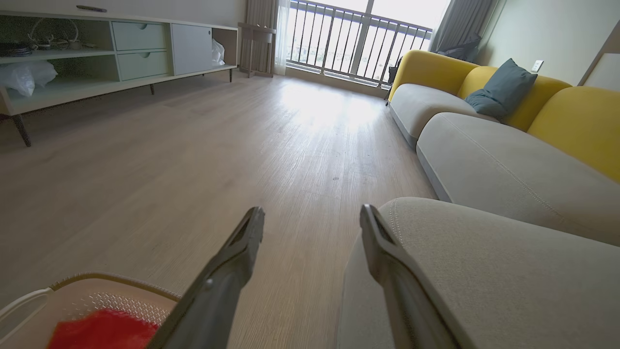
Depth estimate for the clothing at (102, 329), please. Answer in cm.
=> 39.2cm
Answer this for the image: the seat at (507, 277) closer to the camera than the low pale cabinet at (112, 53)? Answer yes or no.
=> yes
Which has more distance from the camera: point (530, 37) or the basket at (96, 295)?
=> point (530, 37)
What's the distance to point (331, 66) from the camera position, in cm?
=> 332.2cm
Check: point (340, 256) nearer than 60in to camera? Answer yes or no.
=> yes
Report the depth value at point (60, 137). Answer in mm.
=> 997mm
